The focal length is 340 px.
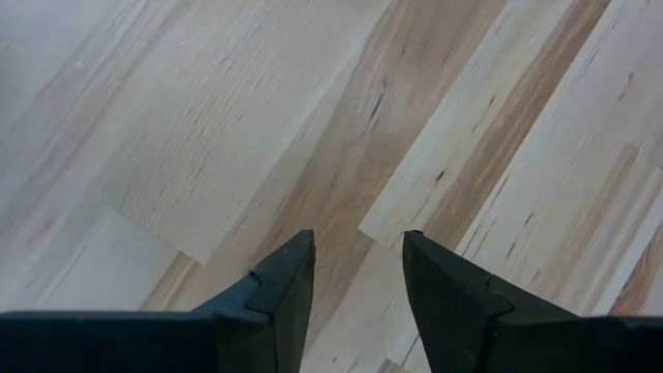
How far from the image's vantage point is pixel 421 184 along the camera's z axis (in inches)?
6.06

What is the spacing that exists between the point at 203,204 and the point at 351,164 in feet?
0.214

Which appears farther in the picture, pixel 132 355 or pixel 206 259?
pixel 206 259

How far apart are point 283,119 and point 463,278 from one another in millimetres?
100

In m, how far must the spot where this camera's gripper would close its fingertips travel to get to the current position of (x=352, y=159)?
0.051

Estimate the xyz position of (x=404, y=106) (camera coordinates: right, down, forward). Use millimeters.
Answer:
(32, -38, 152)

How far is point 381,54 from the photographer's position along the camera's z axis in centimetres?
14.9

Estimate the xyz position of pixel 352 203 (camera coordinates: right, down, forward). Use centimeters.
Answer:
(0.8, 0.6, 14.9)

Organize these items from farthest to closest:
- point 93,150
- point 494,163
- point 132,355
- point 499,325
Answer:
point 494,163 → point 93,150 → point 499,325 → point 132,355

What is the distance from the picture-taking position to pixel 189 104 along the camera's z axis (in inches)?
5.43

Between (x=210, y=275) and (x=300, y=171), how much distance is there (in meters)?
0.058

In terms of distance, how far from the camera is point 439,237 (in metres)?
0.156

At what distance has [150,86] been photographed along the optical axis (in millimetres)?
135

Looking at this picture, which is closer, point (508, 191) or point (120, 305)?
point (120, 305)

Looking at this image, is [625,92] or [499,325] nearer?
[499,325]

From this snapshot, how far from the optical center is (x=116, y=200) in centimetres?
13.5

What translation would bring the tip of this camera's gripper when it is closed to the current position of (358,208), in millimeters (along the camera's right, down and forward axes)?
(1, -11, 40)

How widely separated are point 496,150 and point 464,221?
0.037m

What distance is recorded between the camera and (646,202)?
17.3cm

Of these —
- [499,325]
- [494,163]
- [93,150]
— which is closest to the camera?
[499,325]

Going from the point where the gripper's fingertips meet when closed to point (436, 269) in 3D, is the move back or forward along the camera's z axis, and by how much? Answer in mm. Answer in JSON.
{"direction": "back", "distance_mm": 31}

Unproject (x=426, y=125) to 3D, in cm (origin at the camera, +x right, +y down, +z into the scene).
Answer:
(4.2, -2.9, 15.3)

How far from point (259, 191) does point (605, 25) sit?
189 mm

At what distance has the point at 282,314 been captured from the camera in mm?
62

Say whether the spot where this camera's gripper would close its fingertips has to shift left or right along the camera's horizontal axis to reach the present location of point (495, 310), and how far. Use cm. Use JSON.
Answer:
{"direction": "right", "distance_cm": 1.9}

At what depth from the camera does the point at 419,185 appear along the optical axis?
154mm

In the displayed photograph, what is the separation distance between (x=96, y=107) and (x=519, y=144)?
0.613 feet
